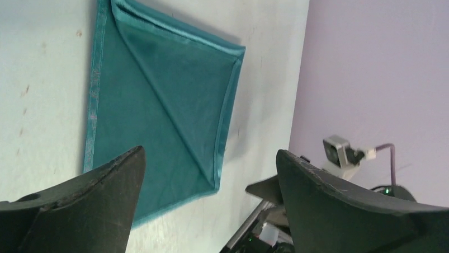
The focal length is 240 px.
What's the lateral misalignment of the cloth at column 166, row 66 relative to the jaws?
Left: 1.9 inches
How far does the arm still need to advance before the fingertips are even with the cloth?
5.3 inches
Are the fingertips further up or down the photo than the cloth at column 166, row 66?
Down
